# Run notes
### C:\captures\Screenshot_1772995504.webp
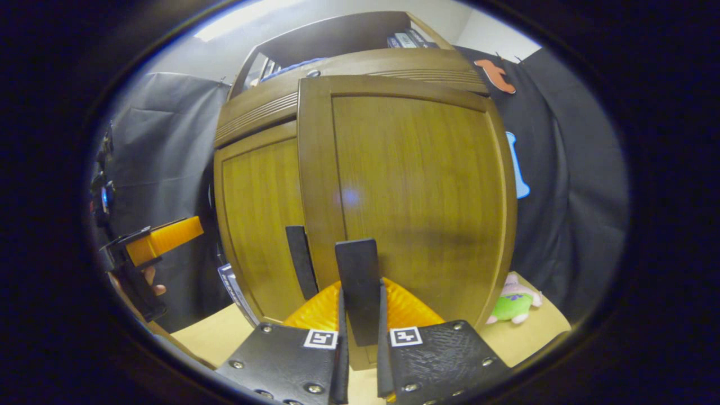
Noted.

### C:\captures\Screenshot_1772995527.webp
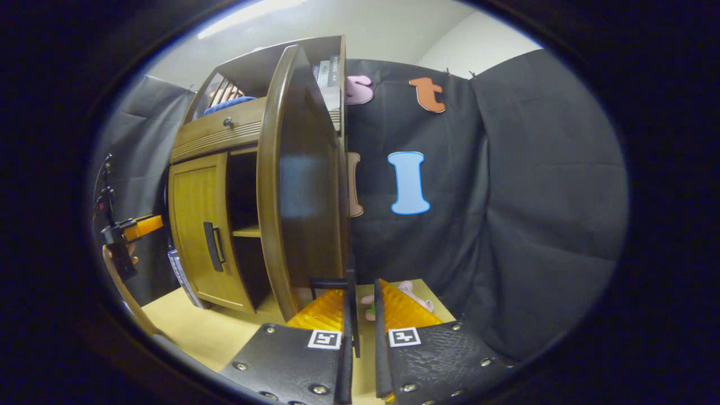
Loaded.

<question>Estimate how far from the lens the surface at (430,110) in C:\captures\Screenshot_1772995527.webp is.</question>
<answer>78 cm</answer>
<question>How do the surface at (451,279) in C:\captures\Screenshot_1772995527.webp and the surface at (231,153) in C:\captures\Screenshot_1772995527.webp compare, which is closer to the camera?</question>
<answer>the surface at (231,153) in C:\captures\Screenshot_1772995527.webp</answer>
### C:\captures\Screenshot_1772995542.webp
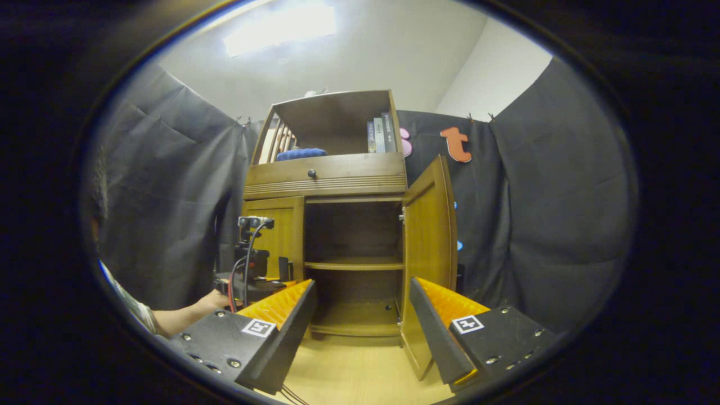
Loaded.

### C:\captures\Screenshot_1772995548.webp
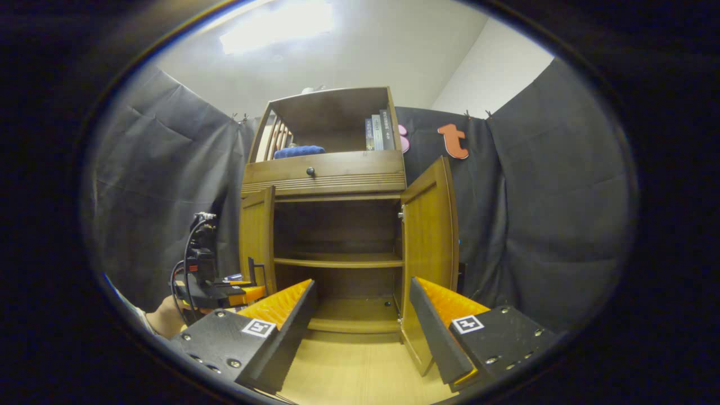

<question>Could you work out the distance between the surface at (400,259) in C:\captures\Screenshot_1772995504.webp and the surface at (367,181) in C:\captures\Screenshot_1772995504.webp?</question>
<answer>10 cm</answer>
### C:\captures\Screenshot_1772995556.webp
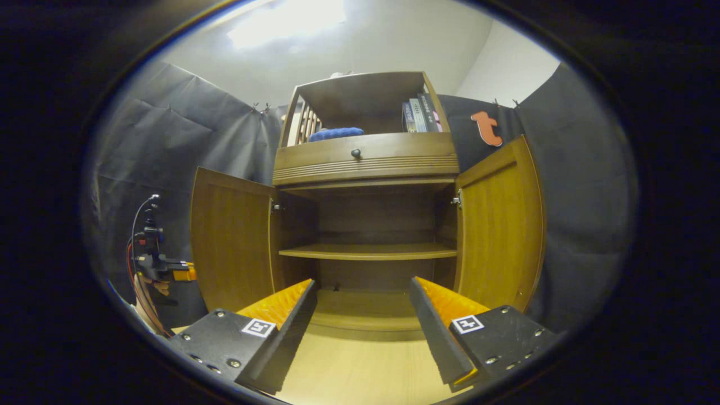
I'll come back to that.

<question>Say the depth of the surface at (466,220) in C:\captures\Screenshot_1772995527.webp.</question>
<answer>82 cm</answer>
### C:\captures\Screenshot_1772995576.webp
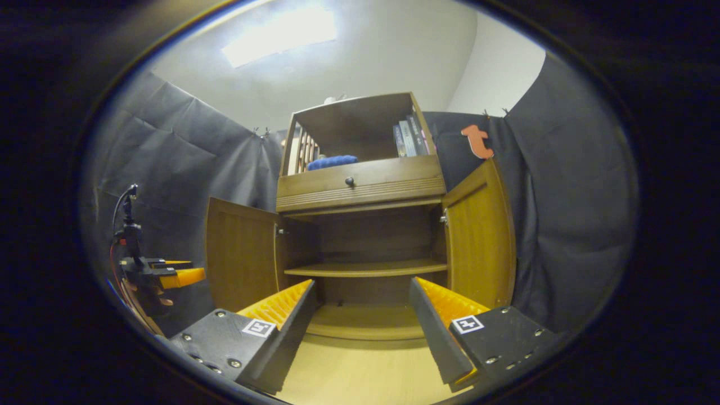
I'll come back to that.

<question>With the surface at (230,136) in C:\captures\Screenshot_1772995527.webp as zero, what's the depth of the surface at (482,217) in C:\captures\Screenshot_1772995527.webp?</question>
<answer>49 cm</answer>
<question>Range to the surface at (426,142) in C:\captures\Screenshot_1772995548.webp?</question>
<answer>102 cm</answer>
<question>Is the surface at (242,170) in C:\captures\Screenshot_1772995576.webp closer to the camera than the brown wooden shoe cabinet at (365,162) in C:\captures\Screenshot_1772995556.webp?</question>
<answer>no</answer>
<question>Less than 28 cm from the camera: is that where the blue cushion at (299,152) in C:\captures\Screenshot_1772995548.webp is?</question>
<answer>no</answer>
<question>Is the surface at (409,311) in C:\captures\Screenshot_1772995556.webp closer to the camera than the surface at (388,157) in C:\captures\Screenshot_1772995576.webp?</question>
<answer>yes</answer>
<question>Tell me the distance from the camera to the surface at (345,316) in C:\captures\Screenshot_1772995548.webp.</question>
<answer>55 cm</answer>
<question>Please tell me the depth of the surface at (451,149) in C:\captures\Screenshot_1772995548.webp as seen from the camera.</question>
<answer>100 cm</answer>
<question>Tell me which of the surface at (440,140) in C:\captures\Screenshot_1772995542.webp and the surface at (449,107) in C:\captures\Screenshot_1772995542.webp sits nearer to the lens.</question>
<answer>the surface at (440,140) in C:\captures\Screenshot_1772995542.webp</answer>
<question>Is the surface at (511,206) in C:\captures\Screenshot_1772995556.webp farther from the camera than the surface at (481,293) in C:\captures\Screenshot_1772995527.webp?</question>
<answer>no</answer>
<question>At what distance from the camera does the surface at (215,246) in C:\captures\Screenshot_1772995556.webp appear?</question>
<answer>32 cm</answer>
